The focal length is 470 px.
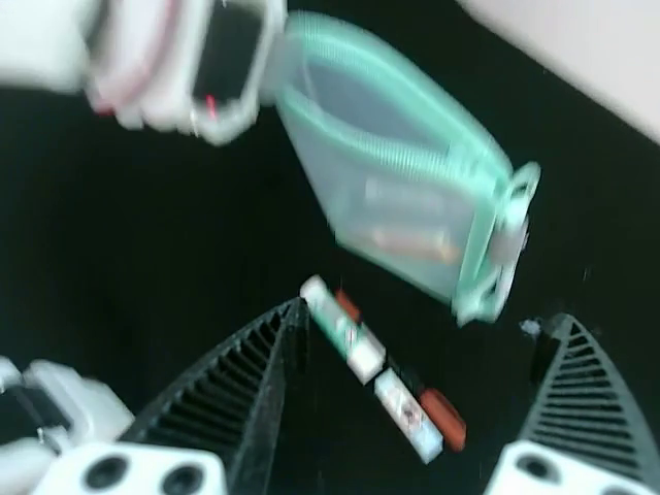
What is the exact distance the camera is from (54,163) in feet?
1.462

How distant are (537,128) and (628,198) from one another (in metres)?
0.105

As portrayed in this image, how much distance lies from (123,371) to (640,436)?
0.359 meters

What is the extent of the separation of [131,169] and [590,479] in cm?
44.7

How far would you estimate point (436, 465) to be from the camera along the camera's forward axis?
1.108 feet

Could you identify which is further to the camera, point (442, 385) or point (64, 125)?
point (64, 125)

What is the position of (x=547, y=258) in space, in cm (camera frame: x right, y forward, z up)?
(19.0, 40.7, -1.4)

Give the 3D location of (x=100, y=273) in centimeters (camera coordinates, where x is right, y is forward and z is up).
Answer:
(-19.2, 39.8, -2.7)

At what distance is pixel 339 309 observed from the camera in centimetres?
38.5

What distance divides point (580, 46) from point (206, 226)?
0.383 m

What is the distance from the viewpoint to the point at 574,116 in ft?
1.540

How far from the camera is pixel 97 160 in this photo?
447 mm

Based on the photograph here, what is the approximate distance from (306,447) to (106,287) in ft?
0.687

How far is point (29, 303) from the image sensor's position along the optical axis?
15.21 inches

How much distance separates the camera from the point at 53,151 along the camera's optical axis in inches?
17.78

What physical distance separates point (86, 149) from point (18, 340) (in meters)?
0.187

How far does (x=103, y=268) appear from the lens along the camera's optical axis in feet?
1.312

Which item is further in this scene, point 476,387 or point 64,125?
point 64,125

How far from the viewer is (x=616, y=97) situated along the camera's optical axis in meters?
0.451

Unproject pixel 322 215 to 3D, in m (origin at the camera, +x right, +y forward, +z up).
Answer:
(-0.005, 0.424, 0.024)

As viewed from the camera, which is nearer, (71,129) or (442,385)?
(442,385)
